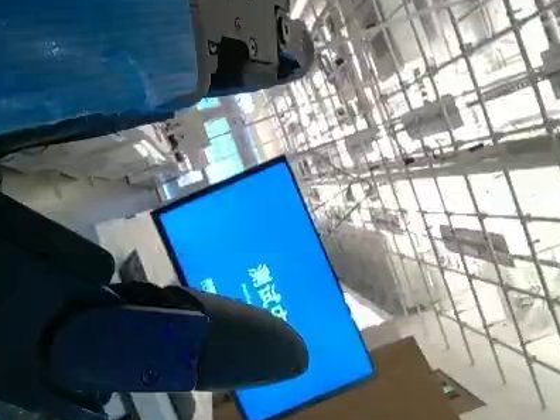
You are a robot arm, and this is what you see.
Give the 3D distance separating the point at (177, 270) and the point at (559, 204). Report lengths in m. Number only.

3.24

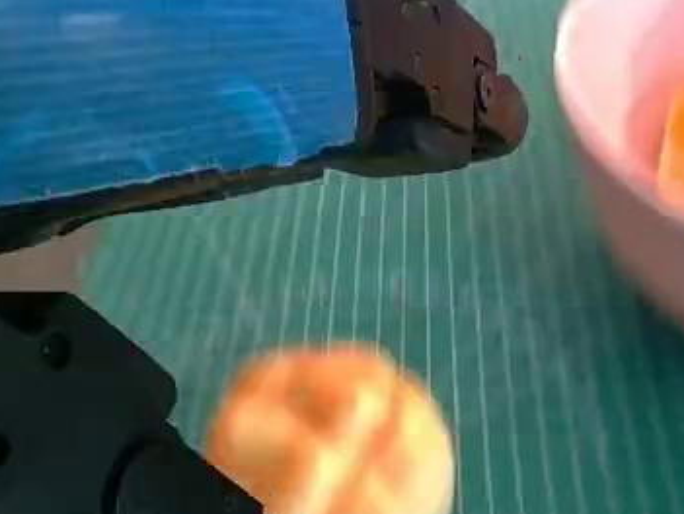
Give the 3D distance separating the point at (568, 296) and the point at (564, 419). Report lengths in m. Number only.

0.06

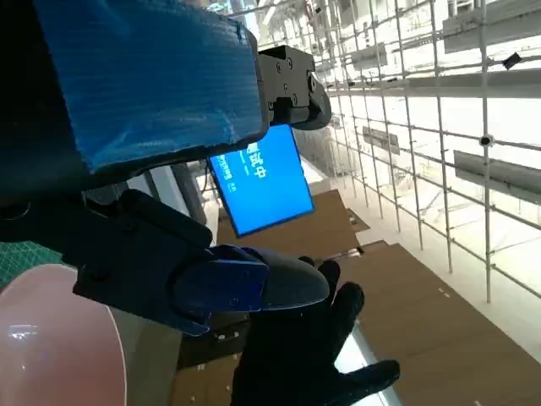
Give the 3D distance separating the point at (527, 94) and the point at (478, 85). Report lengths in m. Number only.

0.48

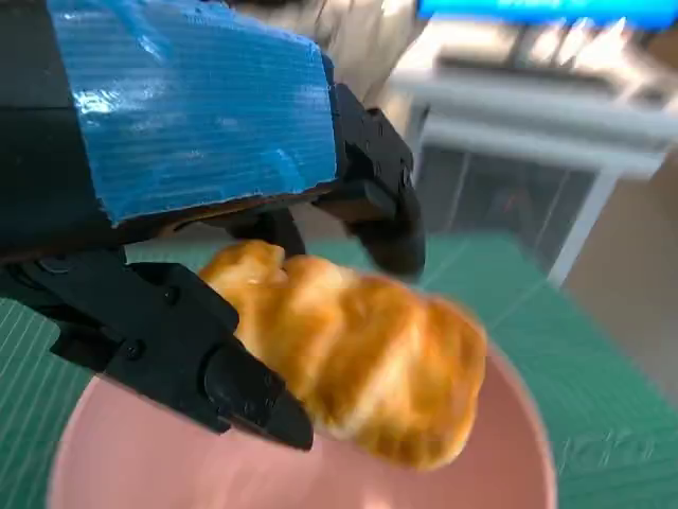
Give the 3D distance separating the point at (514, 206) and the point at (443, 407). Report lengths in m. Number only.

1.41

